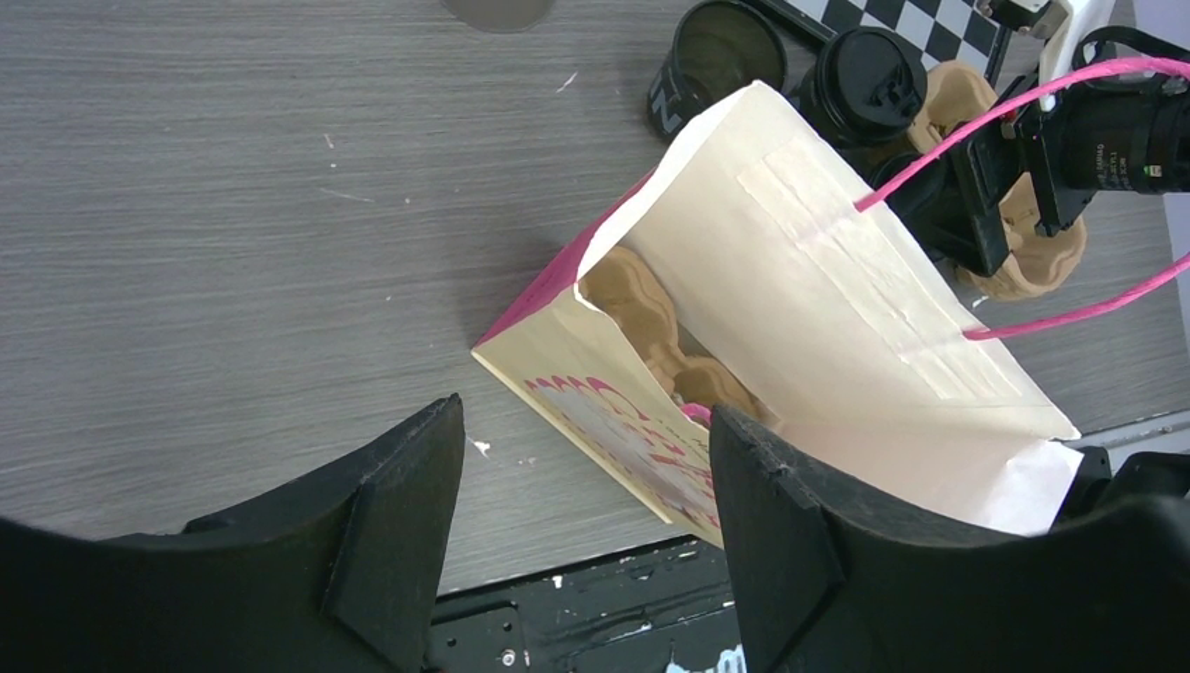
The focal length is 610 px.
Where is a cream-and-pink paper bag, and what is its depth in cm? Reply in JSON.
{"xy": [803, 283], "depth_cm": 29.9}
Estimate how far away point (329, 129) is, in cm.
43.2
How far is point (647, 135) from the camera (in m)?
0.50
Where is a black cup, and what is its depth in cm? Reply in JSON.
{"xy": [729, 49], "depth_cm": 46.2}
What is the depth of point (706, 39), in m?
0.46
